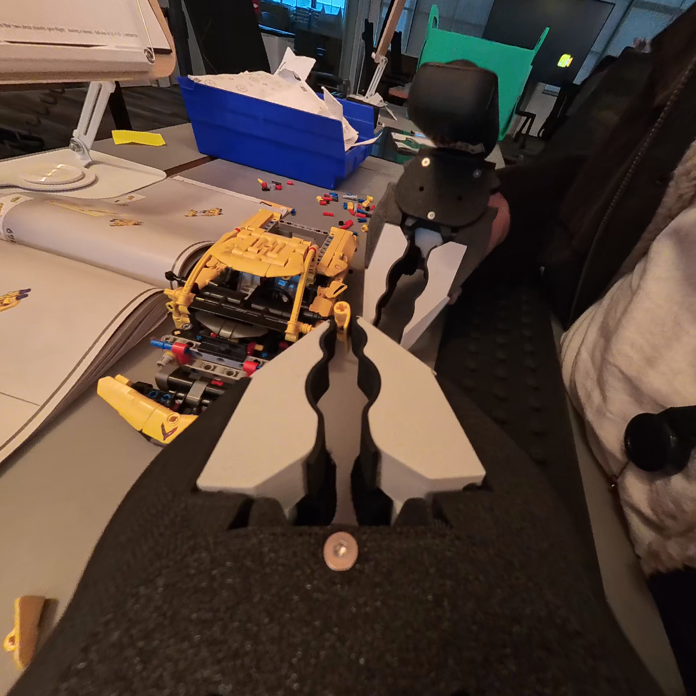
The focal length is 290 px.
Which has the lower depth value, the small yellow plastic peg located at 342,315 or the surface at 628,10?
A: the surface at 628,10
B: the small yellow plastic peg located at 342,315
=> B
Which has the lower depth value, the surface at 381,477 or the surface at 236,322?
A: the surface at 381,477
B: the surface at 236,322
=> A
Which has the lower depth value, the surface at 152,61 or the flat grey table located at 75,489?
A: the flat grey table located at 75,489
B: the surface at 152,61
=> A
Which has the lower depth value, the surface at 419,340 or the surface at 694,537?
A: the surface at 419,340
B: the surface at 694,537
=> B
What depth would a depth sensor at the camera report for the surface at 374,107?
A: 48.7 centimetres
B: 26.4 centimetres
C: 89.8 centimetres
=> C
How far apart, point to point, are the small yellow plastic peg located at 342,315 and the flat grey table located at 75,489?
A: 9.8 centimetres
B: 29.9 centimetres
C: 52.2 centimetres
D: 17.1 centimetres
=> D
